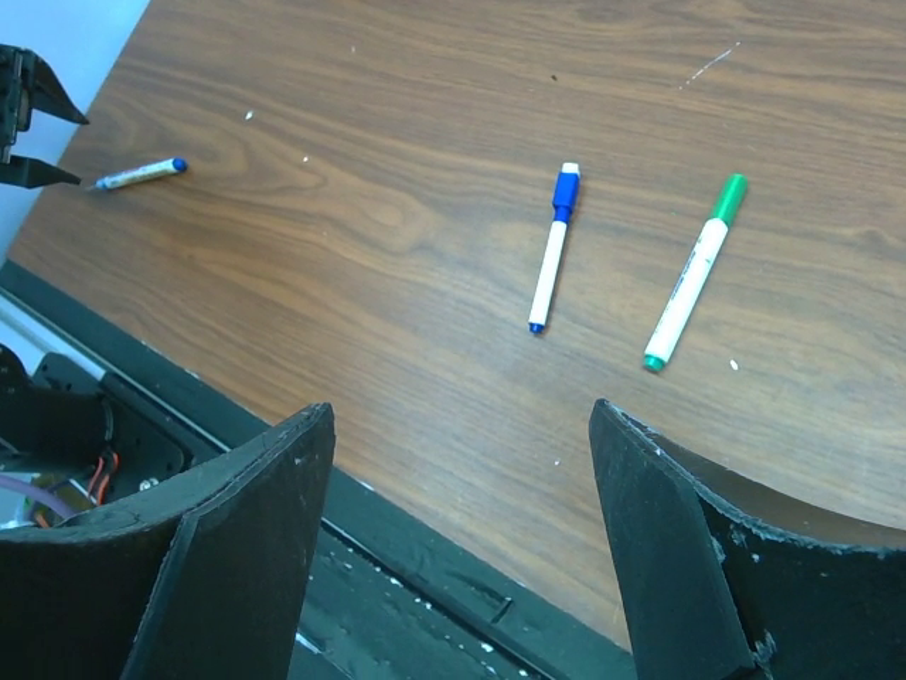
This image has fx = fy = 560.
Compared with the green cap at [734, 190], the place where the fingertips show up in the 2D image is lower.
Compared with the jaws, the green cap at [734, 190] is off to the right.
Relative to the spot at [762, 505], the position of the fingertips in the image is higher.
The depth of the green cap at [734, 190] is 31.4 centimeters.
